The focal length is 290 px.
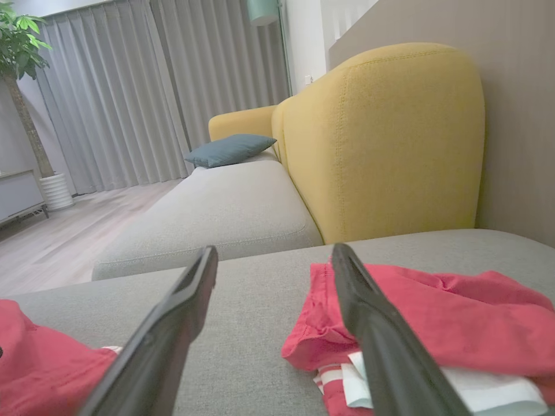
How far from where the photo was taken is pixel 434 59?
1.709 ft

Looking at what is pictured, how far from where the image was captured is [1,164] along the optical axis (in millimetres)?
2664

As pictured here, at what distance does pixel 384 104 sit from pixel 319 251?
0.290 meters

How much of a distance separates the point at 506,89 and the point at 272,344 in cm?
59.5

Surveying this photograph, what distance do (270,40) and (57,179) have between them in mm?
2883

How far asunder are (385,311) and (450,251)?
15.59 inches

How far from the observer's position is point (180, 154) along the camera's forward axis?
375.6cm

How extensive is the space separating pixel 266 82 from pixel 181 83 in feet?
3.401

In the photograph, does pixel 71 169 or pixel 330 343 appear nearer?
pixel 330 343

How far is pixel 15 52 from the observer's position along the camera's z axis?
266.9 centimetres

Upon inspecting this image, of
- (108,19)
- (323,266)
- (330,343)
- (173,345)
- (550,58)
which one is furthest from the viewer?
(108,19)

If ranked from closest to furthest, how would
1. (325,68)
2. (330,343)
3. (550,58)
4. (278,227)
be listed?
(330,343), (550,58), (278,227), (325,68)

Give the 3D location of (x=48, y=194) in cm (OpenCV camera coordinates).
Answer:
(-242.2, -14.7, 293.2)

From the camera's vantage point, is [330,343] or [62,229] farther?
[62,229]

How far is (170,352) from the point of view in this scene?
0.072 meters

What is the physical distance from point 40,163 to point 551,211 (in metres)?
4.016

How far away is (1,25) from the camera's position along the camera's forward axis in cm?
258.4

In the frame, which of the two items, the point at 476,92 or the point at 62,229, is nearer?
the point at 476,92

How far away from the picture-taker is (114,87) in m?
3.475

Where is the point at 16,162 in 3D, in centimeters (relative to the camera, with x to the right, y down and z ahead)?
(-269.3, -48.0, 284.2)

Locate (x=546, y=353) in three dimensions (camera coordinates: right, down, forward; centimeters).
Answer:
(19.0, 10.2, 18.8)

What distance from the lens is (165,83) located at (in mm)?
3510

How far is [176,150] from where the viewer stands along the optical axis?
3.756 meters
